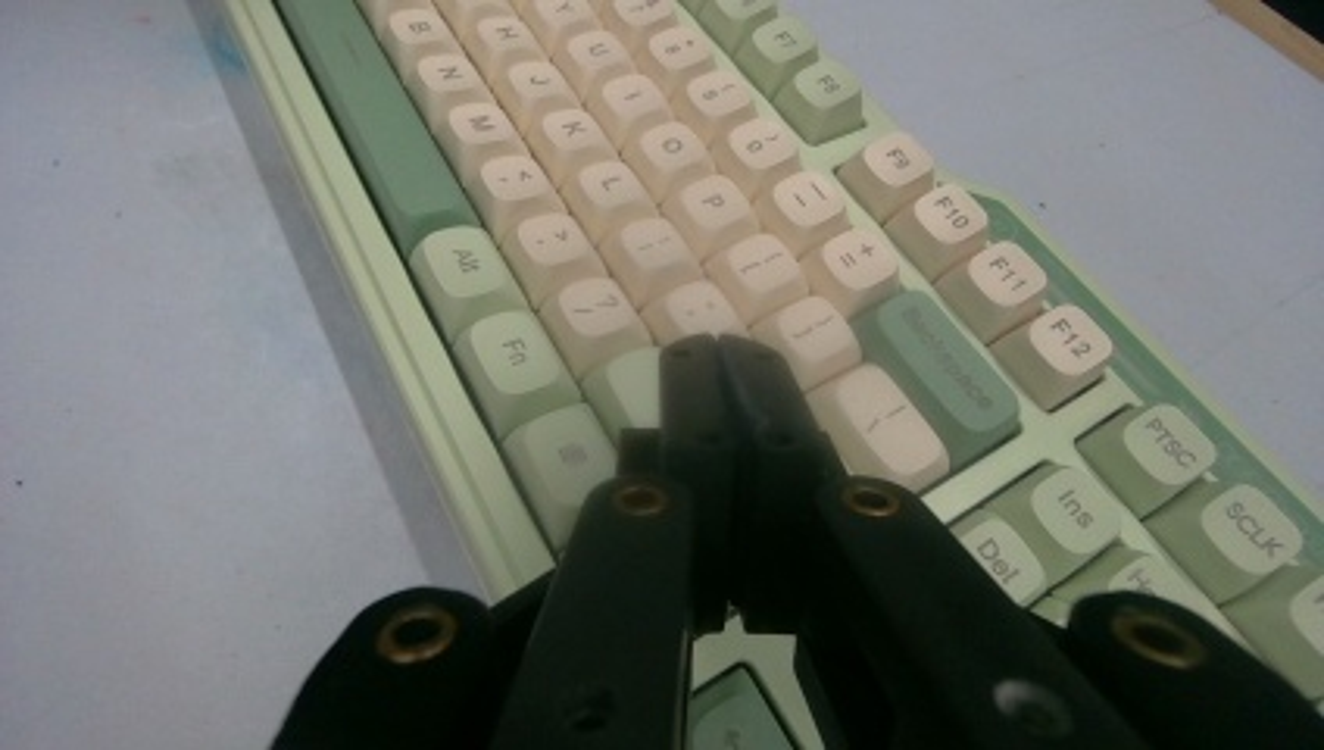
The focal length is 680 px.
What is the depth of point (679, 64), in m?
0.172
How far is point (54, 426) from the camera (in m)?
0.133
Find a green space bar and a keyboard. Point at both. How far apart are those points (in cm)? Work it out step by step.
Green space bar: pixel (401, 164), depth ≈ 14.7 cm
Keyboard: pixel (610, 176), depth ≈ 15.3 cm
Gap across the image ≈ 4.5 cm
Depth gap = 15.3 − 14.7 = 0.6 cm
Total distance = √(gap across the image² + depth gap²) = √(4.5² + 0.6²) = 4.5 cm
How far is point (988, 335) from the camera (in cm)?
14.6
